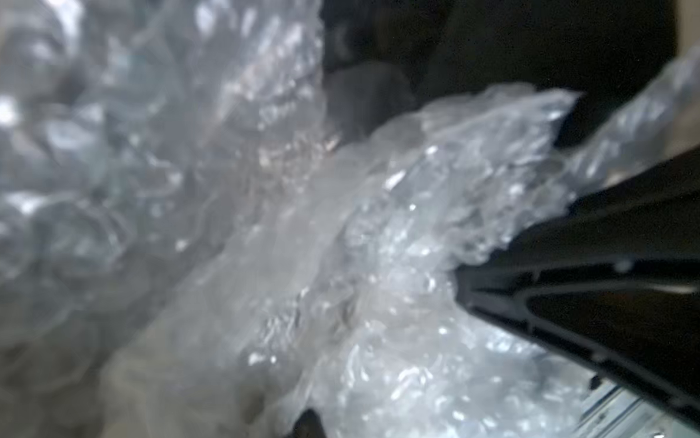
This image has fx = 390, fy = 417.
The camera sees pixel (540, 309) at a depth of 9.7 cm.
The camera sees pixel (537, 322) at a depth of 9.7 cm.
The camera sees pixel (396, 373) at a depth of 10.1 cm.
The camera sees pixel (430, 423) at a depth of 11.2 cm.
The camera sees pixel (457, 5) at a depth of 9.0 cm.
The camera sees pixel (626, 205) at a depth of 9.0 cm.
